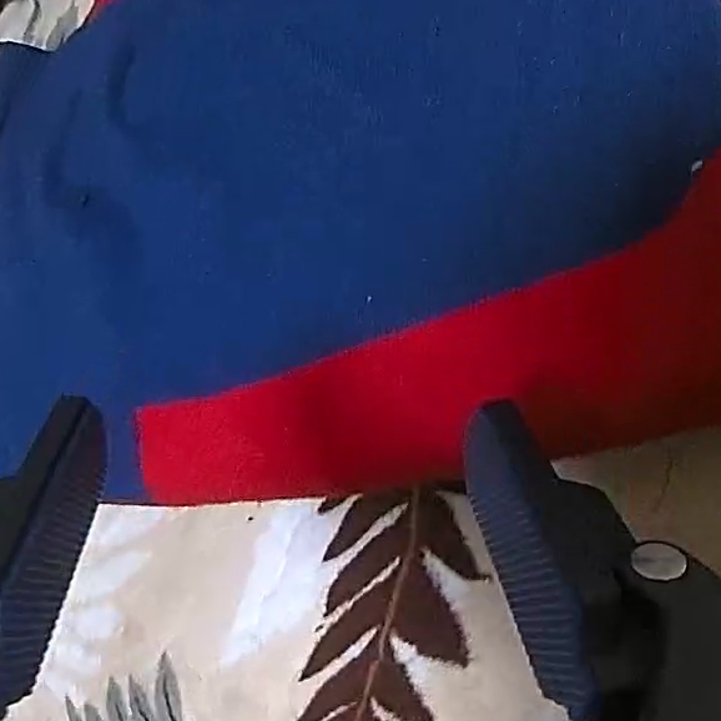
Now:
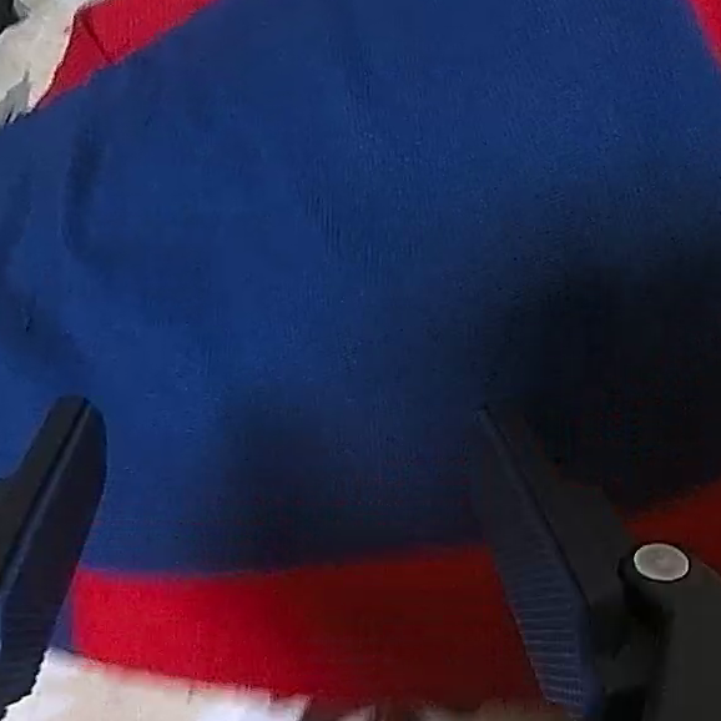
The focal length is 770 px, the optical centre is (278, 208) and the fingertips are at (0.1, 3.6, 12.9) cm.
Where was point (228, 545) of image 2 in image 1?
[267, 357]
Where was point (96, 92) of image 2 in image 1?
[132, 0]
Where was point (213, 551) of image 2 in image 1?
[264, 367]
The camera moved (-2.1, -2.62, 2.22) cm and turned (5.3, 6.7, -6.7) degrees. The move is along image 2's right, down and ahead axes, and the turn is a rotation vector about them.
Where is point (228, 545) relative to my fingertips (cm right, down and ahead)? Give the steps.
In image 1: (267, 357)
Lens distortion: too large to triangulate
Depth ~ 17.4 cm
Right of the camera ~ -1.2 cm
Down from the camera ~ 8.2 cm
Offset = (right, down, depth) - fingertips = (-1.2, 8.2, 17.4) - (0.1, 3.6, 12.9) = (-1.3, 4.6, 4.5) cm
Would closing now pinch that exact spot? no
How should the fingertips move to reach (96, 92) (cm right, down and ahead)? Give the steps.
In image 1: (132, 0)
Lens distortion: too large to triangulate
Depth ~ 33.2 cm
Right of the camera ~ -8.0 cm
Down from the camera ~ -5.1 cm
Offset = (right, down, depth) - fingertips = (-8.0, -5.1, 33.2) - (0.1, 3.6, 12.9) = (-8.1, -8.7, 20.3) cm
Would closing now pinch that exact spot? no
